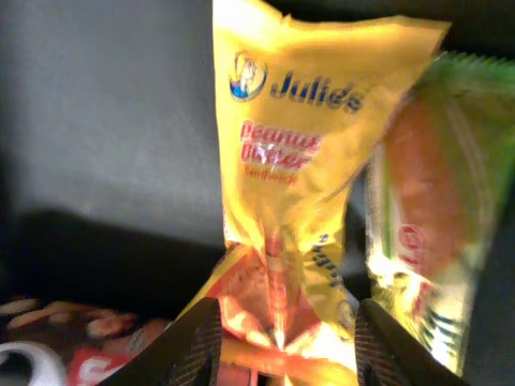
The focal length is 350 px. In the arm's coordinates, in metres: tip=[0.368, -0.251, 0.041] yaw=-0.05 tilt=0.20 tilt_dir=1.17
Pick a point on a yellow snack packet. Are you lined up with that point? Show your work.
Yellow snack packet: pixel (315, 78)
Where the gripper would land: (282, 315)
Offset right in the picture ~ 0.010 m
Offset up in the picture ~ 0.063 m
Picture right, in the arm's axes = (cos(yaw), sin(yaw)) = (cos(-0.05), sin(-0.05)) = (0.999, -0.050)
Picture up, in the arm's axes = (-sin(yaw), cos(yaw)) = (0.050, 0.999)
Move = offset right * picture right + offset up * picture up = 0.010 * (0.999, -0.050) + 0.063 * (0.050, 0.999) = (0.013, 0.062) m
Goal = tip + move = (0.368, -0.251) + (0.013, 0.062) = (0.381, -0.189) m
Length of the move = sqrt(0.013**2 + 0.062**2) = 0.063 m
Lined up (within 0.02 m)? 0.063 >= 0.02, so no
